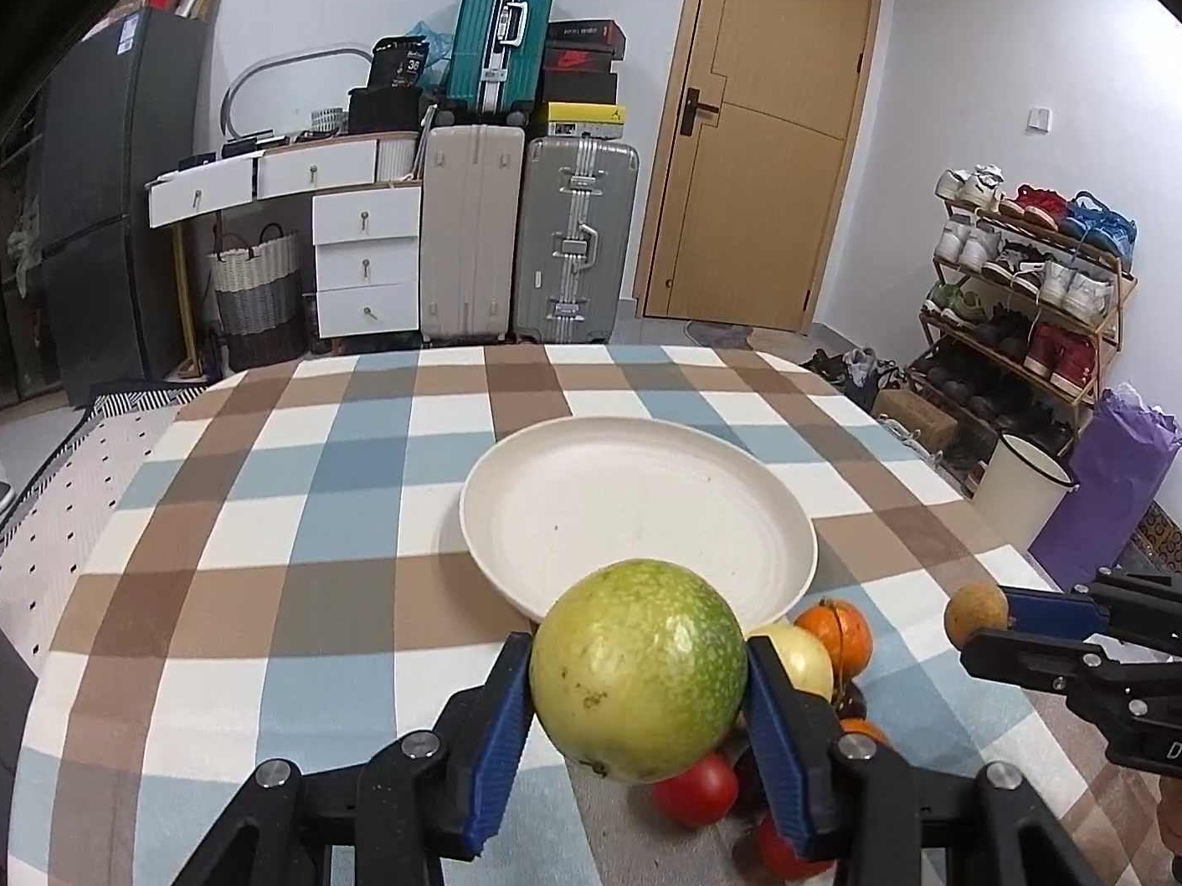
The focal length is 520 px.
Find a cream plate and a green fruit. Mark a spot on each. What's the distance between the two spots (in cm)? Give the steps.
Cream plate: at (566, 499), depth: about 31.6 cm
Green fruit: at (640, 654), depth: about 9.5 cm
Offset in the image plane: about 5.7 cm
Depth offset = 31.6 - 9.5 = 22.1 cm
Straight-line distance = sqrt(offset in the image plane^2 + depth offset^2) = sqrt(5.7^2 + 22.1^2) = 22.8 cm
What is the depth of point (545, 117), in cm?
123.2
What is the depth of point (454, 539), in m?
0.278
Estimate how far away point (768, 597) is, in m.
0.269
